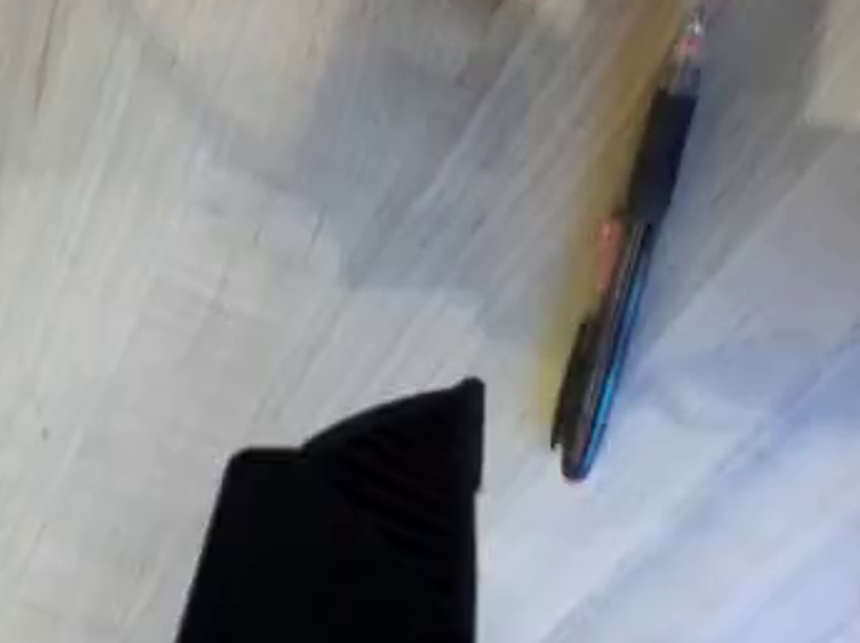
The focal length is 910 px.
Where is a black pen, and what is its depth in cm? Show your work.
Location: (594, 370)
Endpoints: (563, 470), (695, 10)
Apparent size = sqrt((695 - 563)^2 + (470 - 10)^2) = 479 px
Real size ≈ 14.0 cm
Distance from the camera = focal length * real size / apparent size = 910 * 14.0 / 479 = 26.6 cm
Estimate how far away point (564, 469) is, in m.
0.291
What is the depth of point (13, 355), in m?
0.289
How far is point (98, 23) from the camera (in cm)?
23.2
